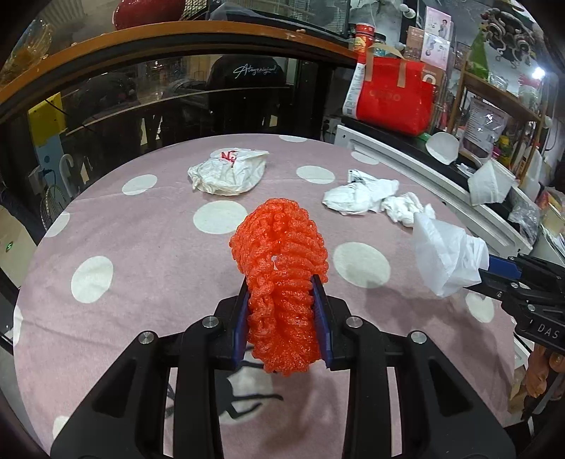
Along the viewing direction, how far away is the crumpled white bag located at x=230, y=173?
approx. 30.7 centimetres
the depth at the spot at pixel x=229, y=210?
approx. 28.3 centimetres
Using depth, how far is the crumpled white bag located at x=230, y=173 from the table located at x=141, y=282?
approx. 19.6 centimetres
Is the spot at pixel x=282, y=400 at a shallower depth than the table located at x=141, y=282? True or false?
true
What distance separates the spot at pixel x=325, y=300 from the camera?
approx. 9.3 centimetres
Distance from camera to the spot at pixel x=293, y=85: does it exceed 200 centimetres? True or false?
false
